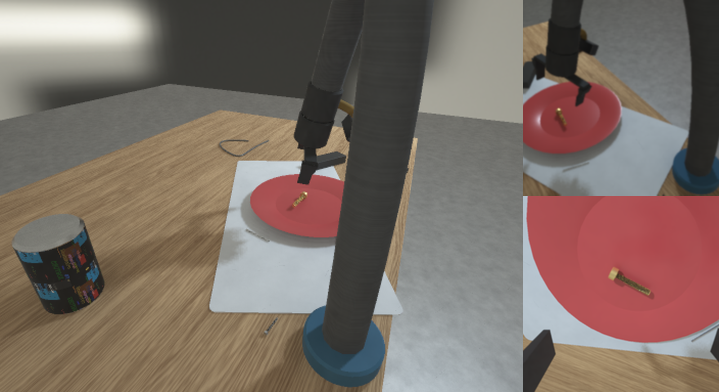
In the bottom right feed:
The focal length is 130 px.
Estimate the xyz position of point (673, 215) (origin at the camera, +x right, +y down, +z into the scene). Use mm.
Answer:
(50, -75, 125)

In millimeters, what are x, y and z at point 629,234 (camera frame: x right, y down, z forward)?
(9, -63, 141)

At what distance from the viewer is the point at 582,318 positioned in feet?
0.67

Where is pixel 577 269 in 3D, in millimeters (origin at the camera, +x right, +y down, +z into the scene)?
(-55, -31, 174)

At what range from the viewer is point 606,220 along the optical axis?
0.14 meters

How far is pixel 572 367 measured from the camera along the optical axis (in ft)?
1.05

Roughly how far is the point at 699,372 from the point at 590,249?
279mm

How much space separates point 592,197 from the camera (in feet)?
0.43

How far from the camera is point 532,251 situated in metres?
0.16

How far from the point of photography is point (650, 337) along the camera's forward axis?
19.9 cm

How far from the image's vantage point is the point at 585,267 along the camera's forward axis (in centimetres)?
17.2

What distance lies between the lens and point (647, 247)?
5.69 inches

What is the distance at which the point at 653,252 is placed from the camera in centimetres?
14.6

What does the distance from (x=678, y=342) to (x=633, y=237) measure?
6.85 inches

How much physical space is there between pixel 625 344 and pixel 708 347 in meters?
0.13

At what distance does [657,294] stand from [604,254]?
83 mm

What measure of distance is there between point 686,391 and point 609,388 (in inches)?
7.07
